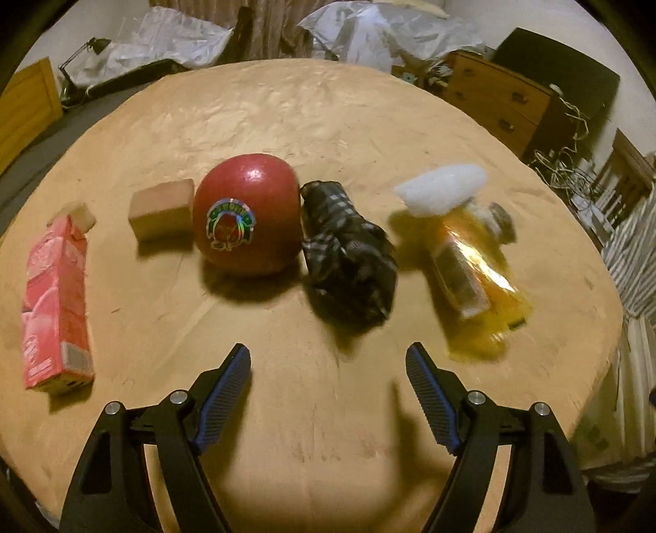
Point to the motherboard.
I can't find the motherboard in this picture.
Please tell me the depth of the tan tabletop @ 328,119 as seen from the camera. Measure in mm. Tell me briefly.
Somewhere near 352 mm.
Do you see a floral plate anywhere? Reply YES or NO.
NO.
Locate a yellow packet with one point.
476,271
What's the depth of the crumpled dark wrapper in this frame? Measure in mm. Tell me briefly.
The depth is 132 mm.
